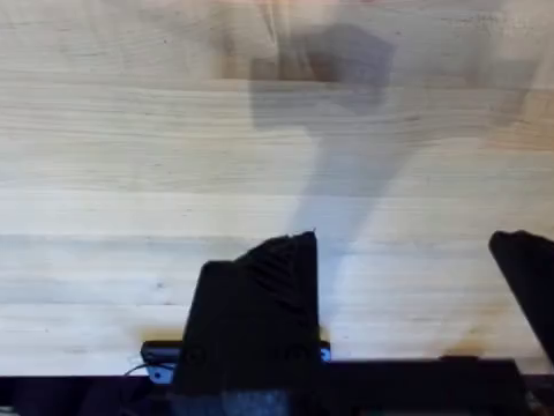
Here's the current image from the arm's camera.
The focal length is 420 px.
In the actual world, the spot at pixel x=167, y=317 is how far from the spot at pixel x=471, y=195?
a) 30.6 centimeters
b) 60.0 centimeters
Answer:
a)
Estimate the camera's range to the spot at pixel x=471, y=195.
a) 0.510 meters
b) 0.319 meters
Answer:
b)
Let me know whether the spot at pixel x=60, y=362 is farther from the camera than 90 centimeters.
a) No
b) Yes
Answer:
a)
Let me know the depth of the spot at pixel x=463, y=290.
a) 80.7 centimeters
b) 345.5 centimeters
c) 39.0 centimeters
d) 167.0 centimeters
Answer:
c)
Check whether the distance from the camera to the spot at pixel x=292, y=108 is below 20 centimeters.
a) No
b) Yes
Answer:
a)
